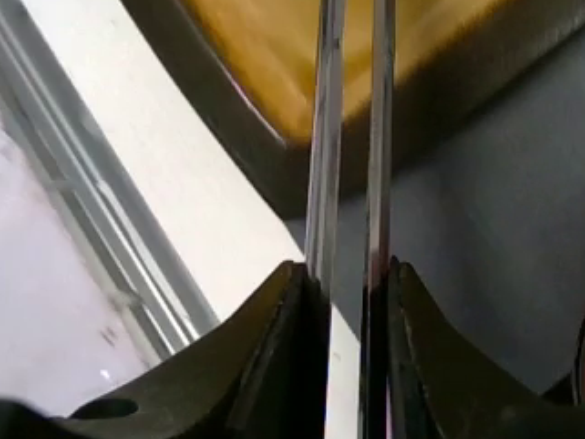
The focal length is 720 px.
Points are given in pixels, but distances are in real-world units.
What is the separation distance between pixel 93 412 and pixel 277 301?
0.157ft

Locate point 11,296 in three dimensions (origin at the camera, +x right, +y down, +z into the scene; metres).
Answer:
(-0.137, 0.037, 0.370)

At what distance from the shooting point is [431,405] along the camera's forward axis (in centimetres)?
7.5

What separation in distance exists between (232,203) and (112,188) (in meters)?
0.066

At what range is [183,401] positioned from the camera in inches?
3.15

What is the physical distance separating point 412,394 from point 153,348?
0.271 metres

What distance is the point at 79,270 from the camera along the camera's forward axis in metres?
0.345

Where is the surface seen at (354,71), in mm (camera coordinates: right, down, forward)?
(22, -52, 250)

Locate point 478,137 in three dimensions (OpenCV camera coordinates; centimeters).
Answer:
(6.5, -2.8, 24.2)

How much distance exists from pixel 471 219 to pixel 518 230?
1.7cm

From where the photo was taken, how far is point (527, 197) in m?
0.237

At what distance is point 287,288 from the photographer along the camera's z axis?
0.416 ft

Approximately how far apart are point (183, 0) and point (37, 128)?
0.389 ft

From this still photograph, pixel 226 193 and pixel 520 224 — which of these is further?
pixel 226 193

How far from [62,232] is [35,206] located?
0.064 feet

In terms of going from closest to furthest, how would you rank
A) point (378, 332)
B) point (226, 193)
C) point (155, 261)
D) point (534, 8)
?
point (378, 332)
point (534, 8)
point (226, 193)
point (155, 261)

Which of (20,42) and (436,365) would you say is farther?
(20,42)

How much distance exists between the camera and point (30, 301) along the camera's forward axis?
36.5 cm

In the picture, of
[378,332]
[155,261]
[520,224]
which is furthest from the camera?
[155,261]

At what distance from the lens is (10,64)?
13.99 inches

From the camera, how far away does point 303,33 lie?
10.29 inches

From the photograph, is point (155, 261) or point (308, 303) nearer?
point (308, 303)

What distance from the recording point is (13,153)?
1.160ft
